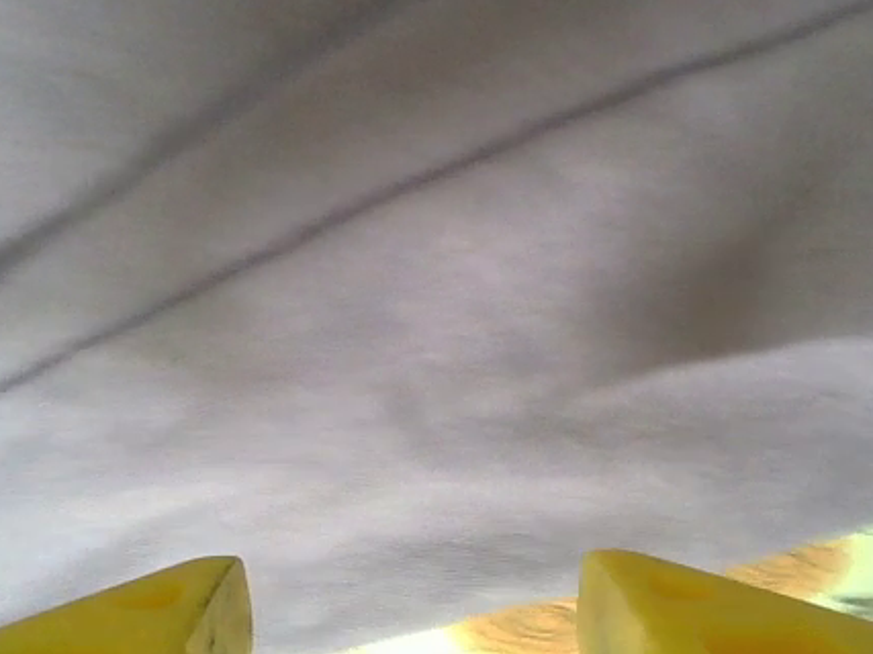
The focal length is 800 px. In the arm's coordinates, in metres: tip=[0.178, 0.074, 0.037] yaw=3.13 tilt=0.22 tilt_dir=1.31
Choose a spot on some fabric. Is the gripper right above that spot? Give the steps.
Fabric: pixel (405, 203)
Spot straight below the gripper: (422, 391)
Error right in the image ≈ -0.001 m
Error up in the image ≈ 0.032 m
Image right, in the arm's axes = (cos(yaw), sin(yaw)) = (cos(3.13), sin(3.13)) = (-1.000, 0.012)
Image up, in the arm's axes = (-sin(yaw), cos(yaw)) = (-0.012, -1.000)
Move = error right × image right + error up × image up = -0.001 × (-1.000, 0.012) + 0.032 × (-0.012, -1.000) = (0.001, -0.032) m
New position = tip + move = (0.178, 0.074) + (0.001, -0.032) = (0.179, 0.042) m
Distance to move = √(0.001² + (-0.032)²) = 0.032 m
Lined up (within 0.02 m)? 0.032 ≥ 0.02, so no
